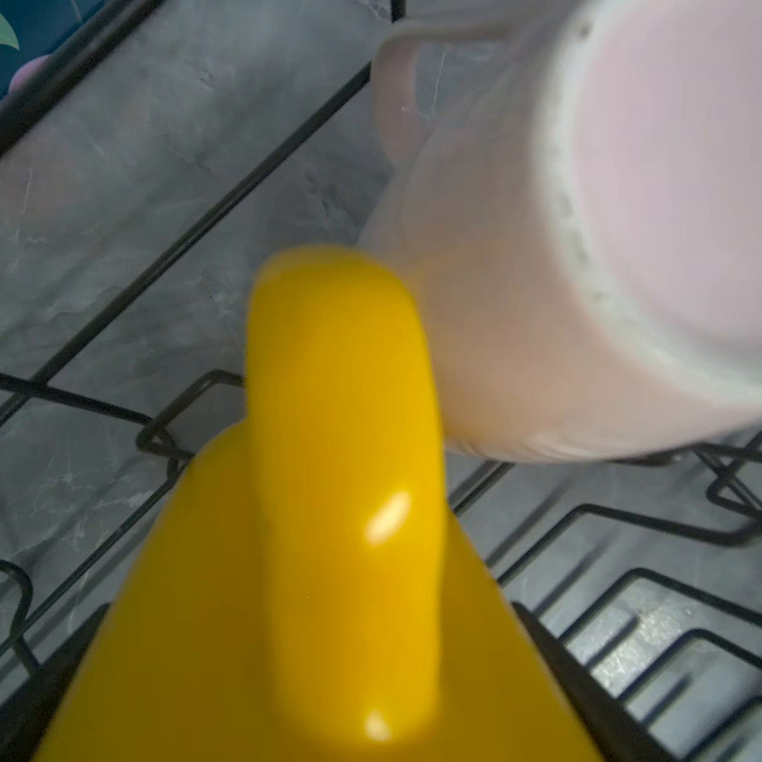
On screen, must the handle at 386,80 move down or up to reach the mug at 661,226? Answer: down
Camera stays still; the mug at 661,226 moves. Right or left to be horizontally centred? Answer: left
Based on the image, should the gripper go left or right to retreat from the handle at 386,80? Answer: left
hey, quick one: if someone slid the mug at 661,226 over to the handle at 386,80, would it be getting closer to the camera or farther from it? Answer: farther
